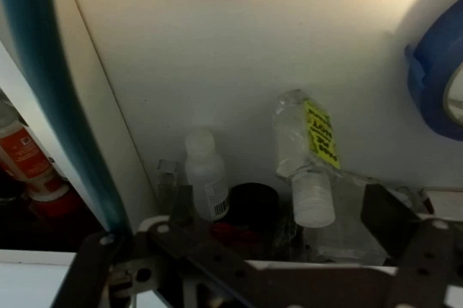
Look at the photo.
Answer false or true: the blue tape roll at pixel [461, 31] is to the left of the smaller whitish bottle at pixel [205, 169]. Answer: False
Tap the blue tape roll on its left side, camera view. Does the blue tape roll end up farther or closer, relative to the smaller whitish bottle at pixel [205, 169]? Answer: Farther
